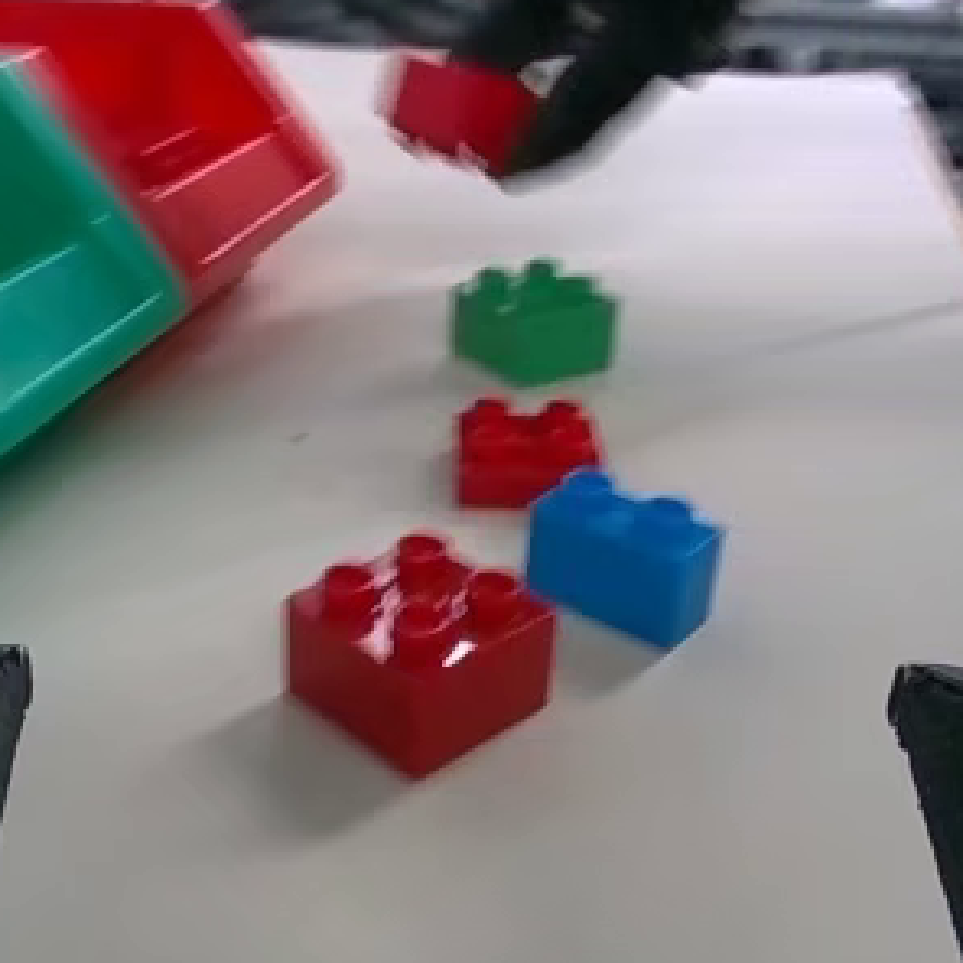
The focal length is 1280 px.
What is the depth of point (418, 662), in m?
0.198
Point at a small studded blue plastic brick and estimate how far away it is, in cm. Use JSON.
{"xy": [629, 564], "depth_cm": 23.3}
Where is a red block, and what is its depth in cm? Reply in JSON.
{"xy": [421, 649], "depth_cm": 19.7}
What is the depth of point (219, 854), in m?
0.188
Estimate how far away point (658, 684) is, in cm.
22.6
